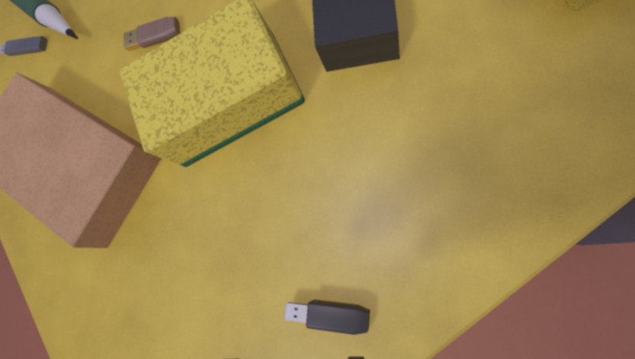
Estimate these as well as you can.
Q1. Length of the straight line joining the box located at column 65, row 163 and the surface at column 355, row 60? Use millimeters. Roughly is fine. Don't use digits.
A1. one hundred eighty millimetres

Q2. The plug located at column 329, row 316 from the marker located at column 41, row 11, distance? Use millimeters. Roughly is fine. Don't use digits.
A2. two hundred ninety millimetres

Q3. distance from camera to the plug located at column 329, row 316? Use millimeters. Roughly is fine. Don't use digits.
A3. one hundred seventy-one millimetres

Q4. Looking at this photo, is the marker located at column 41, row 11 or the sponge located at column 210, row 85 farther from where the picture was taken?
A4. the marker

Q5. Measure the surface at column 579, row 23 to the sponge located at column 210, row 85, straight line. Use millimeters. Roughly is fine. Don't use digits.
A5. one hundred ninety-two millimetres

